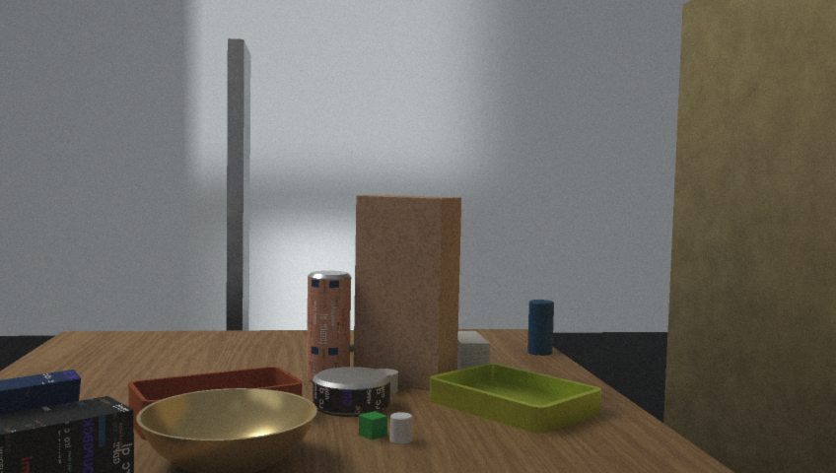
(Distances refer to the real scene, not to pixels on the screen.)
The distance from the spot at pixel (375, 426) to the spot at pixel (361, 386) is 3in.
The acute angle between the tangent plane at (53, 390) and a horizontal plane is 75 deg.
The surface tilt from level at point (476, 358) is 90 deg.
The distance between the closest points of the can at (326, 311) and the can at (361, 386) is 2in.
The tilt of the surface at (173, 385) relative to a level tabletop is 90 deg.
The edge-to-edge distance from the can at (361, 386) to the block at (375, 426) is 2in.
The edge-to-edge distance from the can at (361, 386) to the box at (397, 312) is 2in.
